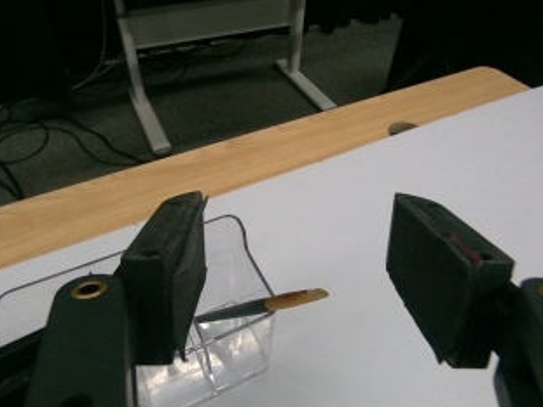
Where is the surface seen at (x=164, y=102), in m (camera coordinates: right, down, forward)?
(-0.474, -0.450, 1.671)

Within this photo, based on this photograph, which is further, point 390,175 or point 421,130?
point 421,130

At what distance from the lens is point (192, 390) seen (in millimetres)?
224

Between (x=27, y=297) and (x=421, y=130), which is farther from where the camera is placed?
(x=421, y=130)

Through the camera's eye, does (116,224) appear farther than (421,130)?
No

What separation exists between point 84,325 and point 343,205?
1.083 feet

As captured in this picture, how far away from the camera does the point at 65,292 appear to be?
66mm

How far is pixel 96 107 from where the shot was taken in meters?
1.65

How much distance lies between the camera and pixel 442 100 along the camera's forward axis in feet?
1.78

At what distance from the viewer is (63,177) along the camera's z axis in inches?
52.93

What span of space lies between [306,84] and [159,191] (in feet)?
4.87

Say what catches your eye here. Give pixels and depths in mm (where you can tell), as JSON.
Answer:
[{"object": "clear organizer", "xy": [227, 344]}, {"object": "brush", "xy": [274, 304], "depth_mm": 189}]

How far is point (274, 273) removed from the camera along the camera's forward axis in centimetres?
31.7

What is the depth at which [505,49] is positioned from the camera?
1100 millimetres

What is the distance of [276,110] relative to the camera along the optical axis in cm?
166.0

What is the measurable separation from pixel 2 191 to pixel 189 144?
0.67m

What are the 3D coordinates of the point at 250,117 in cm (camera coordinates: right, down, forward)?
(-9.1, -36.4, 161.7)

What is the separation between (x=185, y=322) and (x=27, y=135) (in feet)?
5.70
